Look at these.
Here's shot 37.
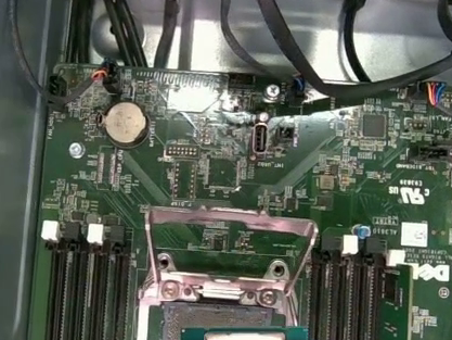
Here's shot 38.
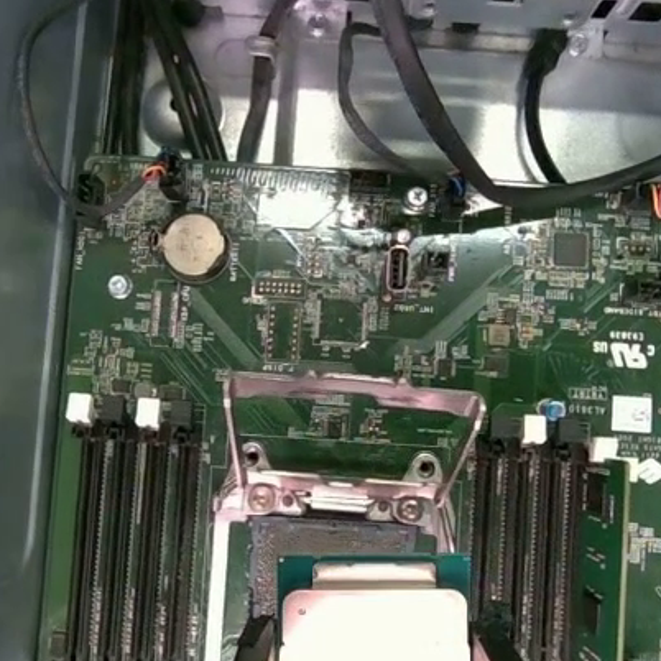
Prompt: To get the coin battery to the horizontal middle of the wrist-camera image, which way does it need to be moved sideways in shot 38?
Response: Right.

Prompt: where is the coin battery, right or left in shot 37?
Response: Left.

